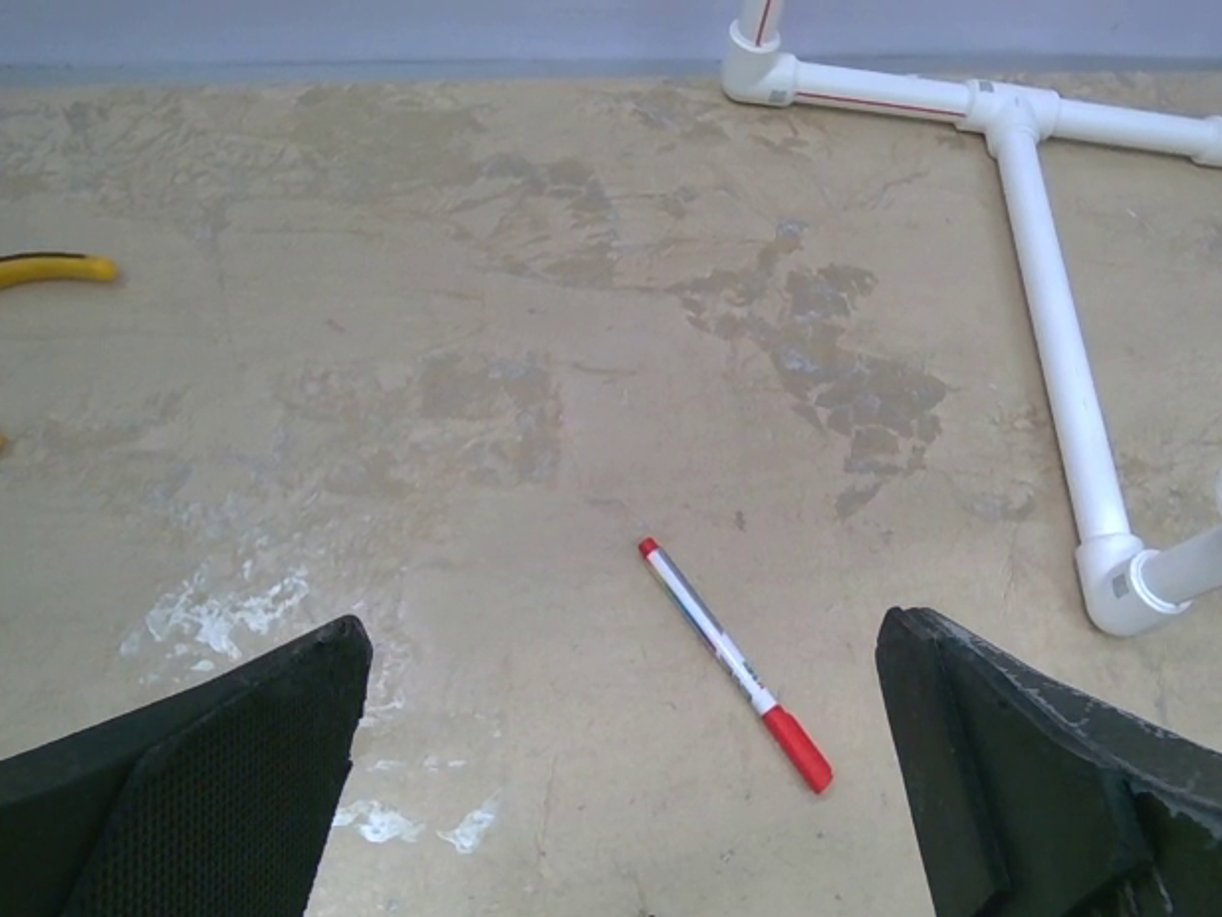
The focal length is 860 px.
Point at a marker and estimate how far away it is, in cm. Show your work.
Location: (733, 665)
Endpoints: (646, 539), (826, 786)
Apparent span = sqrt((826 - 646)^2 + (786 - 539)^2) = 306 px
Real span ≈ 14.1 cm
Distance from the camera = focal length * real span / apparent span = 860 * 14.1 / 306 = 39.6 cm
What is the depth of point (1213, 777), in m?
0.077
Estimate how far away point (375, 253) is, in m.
0.479
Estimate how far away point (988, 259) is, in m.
0.554
